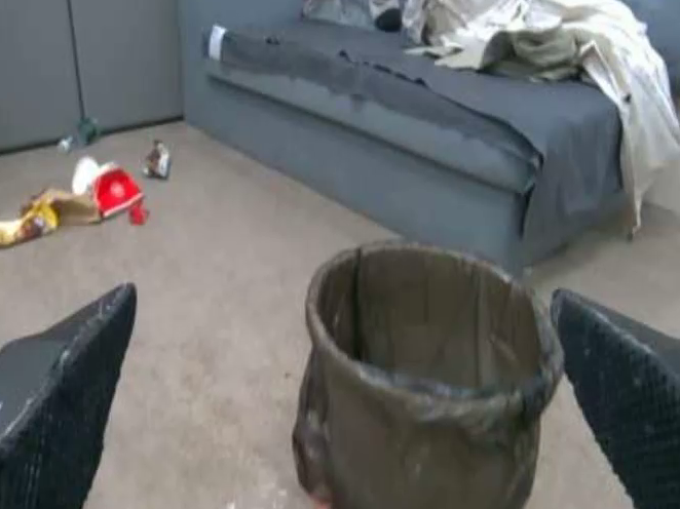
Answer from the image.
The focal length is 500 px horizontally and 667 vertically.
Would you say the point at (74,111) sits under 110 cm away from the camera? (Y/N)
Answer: N
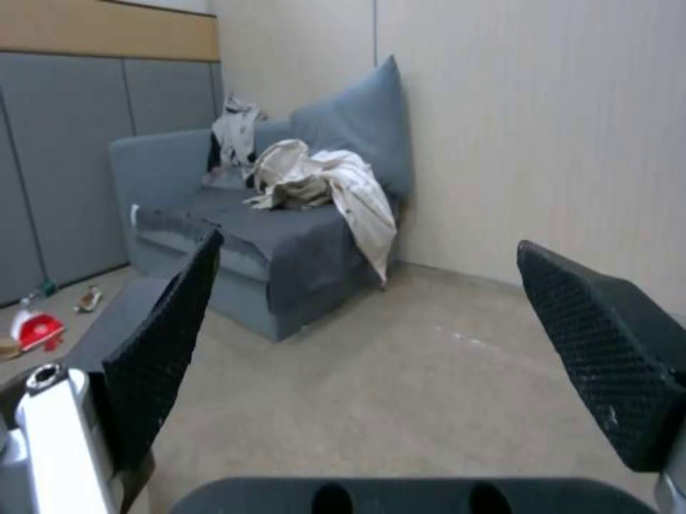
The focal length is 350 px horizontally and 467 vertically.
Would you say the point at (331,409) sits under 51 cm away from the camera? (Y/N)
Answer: N
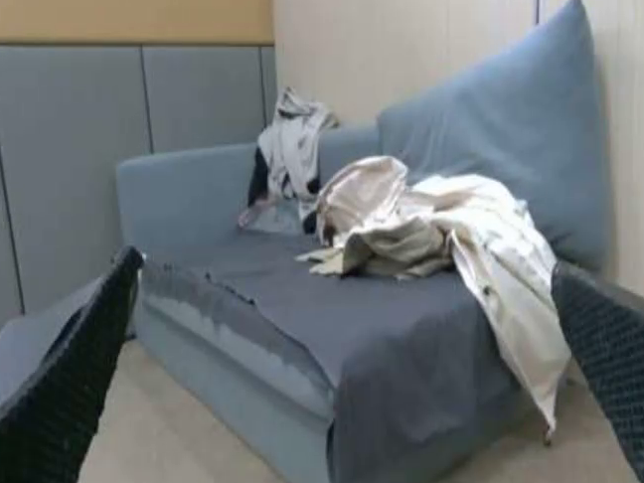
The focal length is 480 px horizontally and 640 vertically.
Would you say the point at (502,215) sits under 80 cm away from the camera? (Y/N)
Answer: N
